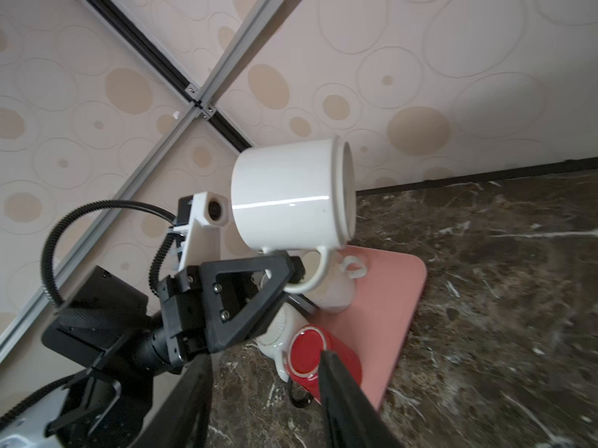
If this photo were converted to a disparity image with closer points shown lighter, which would be lighter, the white mug at column 272, row 342 or the handle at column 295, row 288?
Options: the white mug | the handle
Answer:
the handle
A robot ignoring depth compares the image sizes of the handle and the red mug at column 312, row 339. Would it overestimate or underestimate the true size of the red mug at column 312, row 339 relative to the handle?
Options: overestimate | underestimate
Answer:
underestimate
